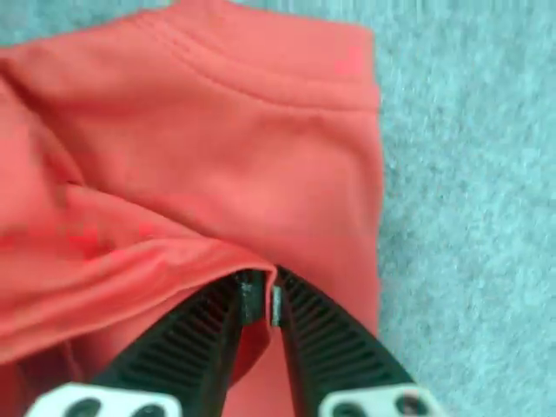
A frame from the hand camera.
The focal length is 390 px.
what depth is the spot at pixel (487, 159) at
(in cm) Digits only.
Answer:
17.4
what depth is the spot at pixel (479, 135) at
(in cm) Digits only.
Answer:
16.9
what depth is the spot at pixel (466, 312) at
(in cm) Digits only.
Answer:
19.4
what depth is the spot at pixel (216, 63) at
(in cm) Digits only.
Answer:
12.0
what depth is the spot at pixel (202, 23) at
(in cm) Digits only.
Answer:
11.9
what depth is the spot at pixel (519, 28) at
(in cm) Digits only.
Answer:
16.1
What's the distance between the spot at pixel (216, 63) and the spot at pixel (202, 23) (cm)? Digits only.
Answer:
1.3
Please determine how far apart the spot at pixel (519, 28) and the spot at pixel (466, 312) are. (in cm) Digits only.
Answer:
13.0
